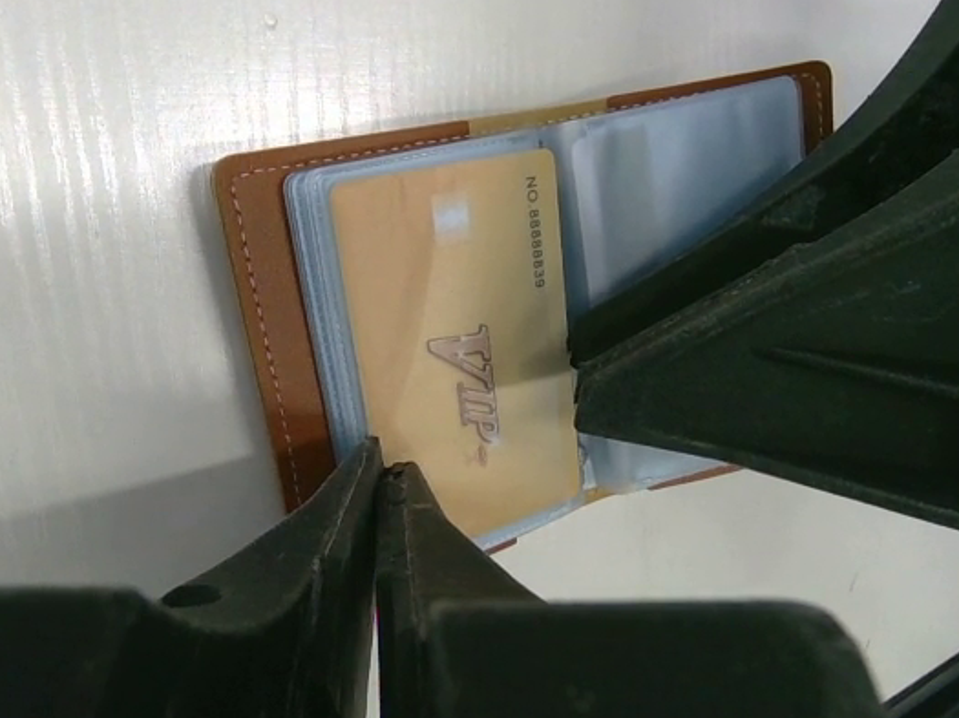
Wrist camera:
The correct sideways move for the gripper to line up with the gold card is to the right.
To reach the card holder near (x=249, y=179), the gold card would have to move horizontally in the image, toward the left.
